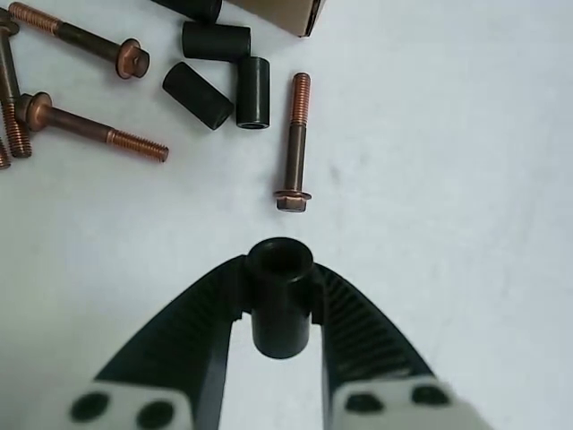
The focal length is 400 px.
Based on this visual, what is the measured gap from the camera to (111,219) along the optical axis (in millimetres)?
214

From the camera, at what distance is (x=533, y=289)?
22.9 centimetres

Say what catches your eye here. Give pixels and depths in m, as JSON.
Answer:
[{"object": "black sleeve", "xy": [280, 318], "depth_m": 0.121}, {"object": "single bolt", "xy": [297, 143], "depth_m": 0.213}]

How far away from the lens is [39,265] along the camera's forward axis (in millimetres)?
211

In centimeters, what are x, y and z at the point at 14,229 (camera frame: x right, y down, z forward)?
(-14.6, 0.8, 21.1)

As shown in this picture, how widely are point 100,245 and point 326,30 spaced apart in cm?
16.8

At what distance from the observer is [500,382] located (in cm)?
22.7

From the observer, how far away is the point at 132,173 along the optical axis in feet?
0.706

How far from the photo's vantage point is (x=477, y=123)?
22.9cm

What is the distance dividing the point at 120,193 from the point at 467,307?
20.0cm

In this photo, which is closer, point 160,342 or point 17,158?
point 160,342

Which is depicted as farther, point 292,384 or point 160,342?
point 292,384

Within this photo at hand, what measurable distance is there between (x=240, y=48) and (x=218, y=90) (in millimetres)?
25

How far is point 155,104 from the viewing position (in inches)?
8.51

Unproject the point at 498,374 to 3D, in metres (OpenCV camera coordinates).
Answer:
(0.114, 0.089, 0.228)

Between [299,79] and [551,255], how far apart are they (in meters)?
0.173

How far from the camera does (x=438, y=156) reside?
0.227 m

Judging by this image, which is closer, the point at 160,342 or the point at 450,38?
the point at 160,342
